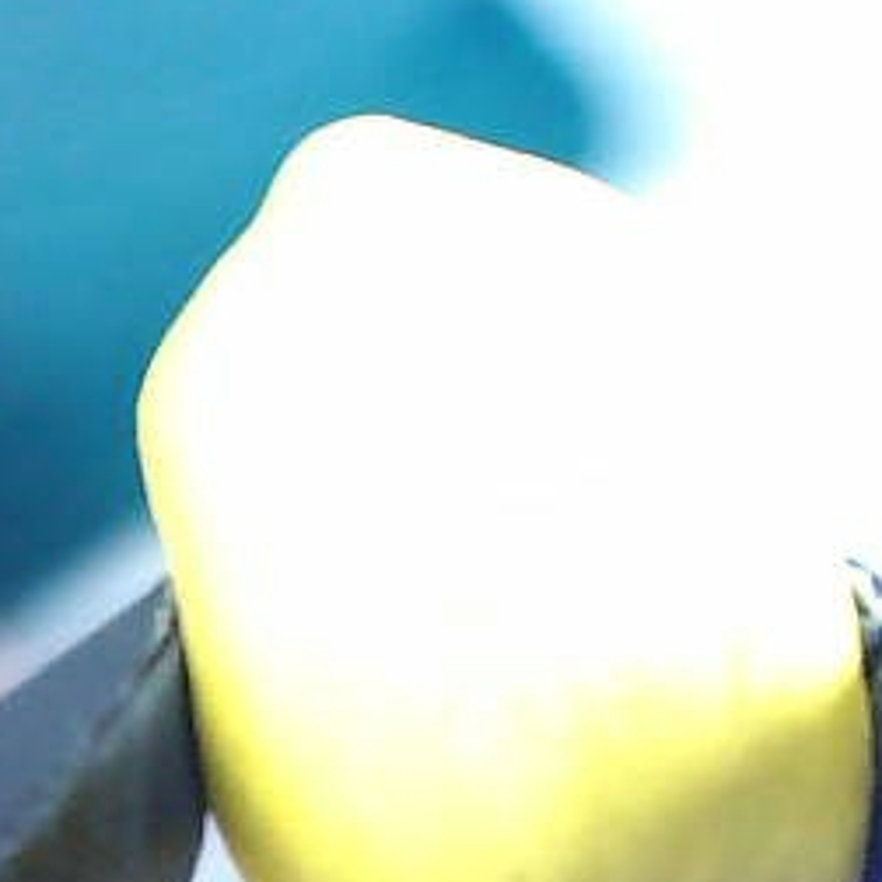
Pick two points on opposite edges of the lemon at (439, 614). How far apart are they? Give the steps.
Physical span ≈ 4.7 cm
Edges: (183, 665), (829, 539)
Span in pixels = sqrt((829 - 183)^2 + (665 - 539)^2) = 658 px
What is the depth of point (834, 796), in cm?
11.0
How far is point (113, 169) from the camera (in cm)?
38.3
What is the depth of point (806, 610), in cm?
10.9
